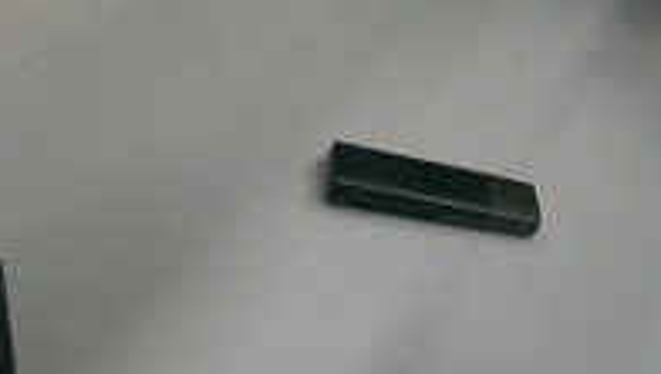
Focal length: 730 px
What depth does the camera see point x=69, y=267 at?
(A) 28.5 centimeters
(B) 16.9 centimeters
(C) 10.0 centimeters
B

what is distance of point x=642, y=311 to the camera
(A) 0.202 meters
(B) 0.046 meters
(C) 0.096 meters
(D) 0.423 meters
A

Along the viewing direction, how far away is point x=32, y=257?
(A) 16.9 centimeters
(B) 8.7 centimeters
A

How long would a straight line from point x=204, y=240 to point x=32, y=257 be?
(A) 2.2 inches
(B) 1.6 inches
B

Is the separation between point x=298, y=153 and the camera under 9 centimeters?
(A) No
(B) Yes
A

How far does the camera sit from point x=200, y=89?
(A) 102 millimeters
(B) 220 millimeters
B

